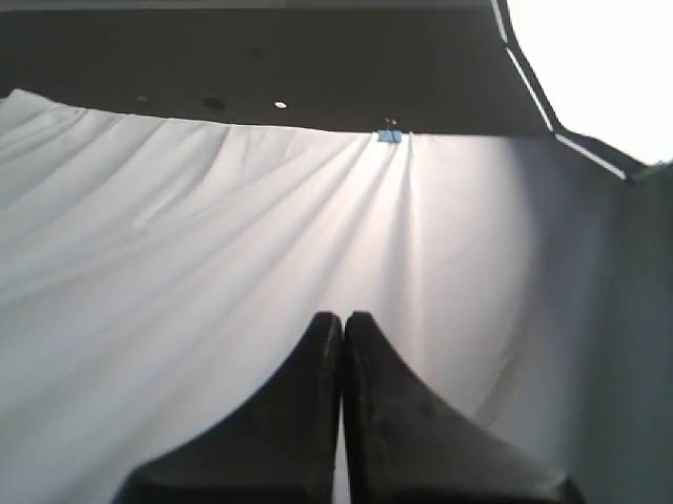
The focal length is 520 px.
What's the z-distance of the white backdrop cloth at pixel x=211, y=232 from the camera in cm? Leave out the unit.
102.1
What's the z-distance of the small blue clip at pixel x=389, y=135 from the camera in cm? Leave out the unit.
106.0
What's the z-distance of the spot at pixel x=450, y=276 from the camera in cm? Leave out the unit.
101.2
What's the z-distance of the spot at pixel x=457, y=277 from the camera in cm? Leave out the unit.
101.3
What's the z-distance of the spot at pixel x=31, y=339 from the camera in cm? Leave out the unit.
99.8
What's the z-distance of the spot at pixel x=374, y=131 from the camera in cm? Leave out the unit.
107.0
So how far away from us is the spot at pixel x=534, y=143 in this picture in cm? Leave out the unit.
102.9
